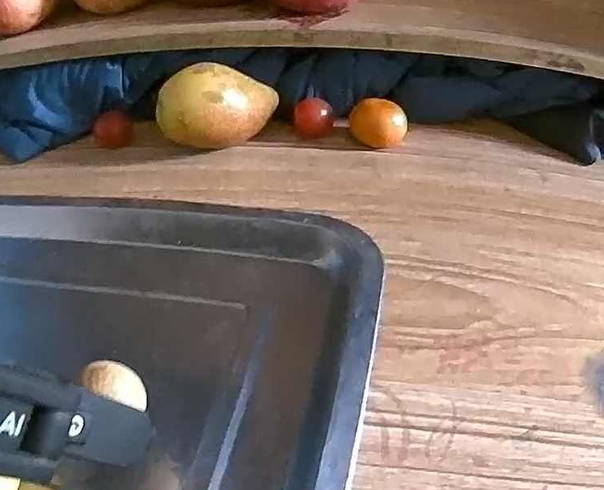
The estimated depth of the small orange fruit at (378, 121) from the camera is 349 mm.
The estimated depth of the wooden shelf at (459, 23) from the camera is 353 mm.
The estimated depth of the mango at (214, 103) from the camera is 332 mm.
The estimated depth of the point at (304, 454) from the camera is 197 mm.
